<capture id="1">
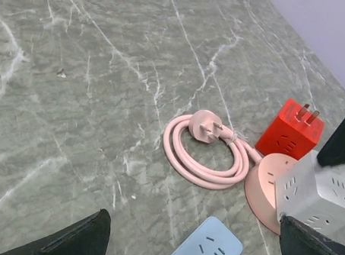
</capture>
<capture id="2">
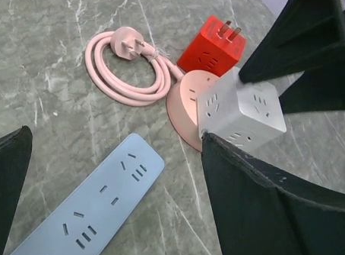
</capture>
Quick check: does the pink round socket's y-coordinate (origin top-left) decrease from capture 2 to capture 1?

no

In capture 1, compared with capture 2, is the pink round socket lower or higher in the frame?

lower

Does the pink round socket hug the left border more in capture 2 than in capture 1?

yes

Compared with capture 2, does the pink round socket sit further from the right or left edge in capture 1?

left

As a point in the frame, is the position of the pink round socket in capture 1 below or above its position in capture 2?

below

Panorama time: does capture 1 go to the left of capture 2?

yes

